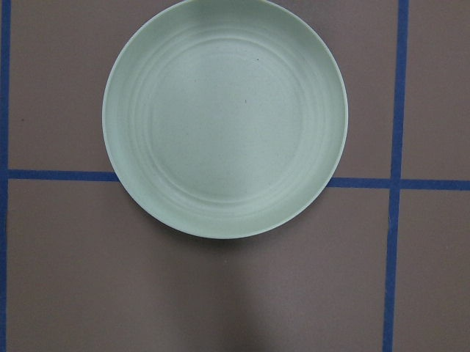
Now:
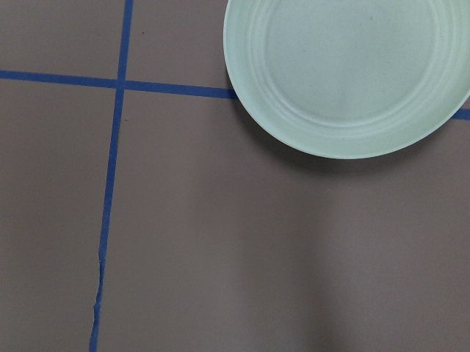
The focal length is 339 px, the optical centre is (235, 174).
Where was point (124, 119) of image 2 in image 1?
[11, 209]
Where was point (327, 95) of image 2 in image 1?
[214, 174]
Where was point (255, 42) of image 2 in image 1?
[138, 128]
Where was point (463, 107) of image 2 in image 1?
[334, 176]
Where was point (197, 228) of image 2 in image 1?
[101, 315]
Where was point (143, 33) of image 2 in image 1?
[23, 120]
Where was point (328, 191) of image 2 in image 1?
[226, 263]
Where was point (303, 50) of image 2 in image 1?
[187, 133]
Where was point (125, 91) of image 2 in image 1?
[10, 180]
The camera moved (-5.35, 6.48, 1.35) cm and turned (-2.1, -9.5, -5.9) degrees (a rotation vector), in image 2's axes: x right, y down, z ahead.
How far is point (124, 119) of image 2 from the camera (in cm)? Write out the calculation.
Match in image 1: (11, 209)
Lens distortion: small
Without the rotation = (11, 209) rotated by (2.1, 9.5, 5.9) degrees = (83, 176)
Shift in y = 176 - 119 = 57 px
Pixels from centre = 176 - 174 = 2 px
Depth = (focal length · move down - pixels from centre · move ahead) / shift = (339 · 6.48 - 2 · 1.35) / 57 = (2196.72 - 2.7) / 57 = 2194.02 / 57 = 38.5 cm
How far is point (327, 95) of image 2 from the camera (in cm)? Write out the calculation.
Match in image 1: (214, 174)
Lens distortion: small
Without the rotation = (214, 174) rotated by (2.1, 9.5, 5.9) degrees = (271, 162)
Shift in y = 162 - 95 = 67 px
Pixels from centre = 162 - 174 = -12 px
Depth = (focal length · move down - pixels from centre · move ahead) / shift = (339 · 6.48 - (-12) · 1.35) / 67 = (2196.72 - (-16.2)) / 67 = 2212.92 / 67 = 33.0 cm
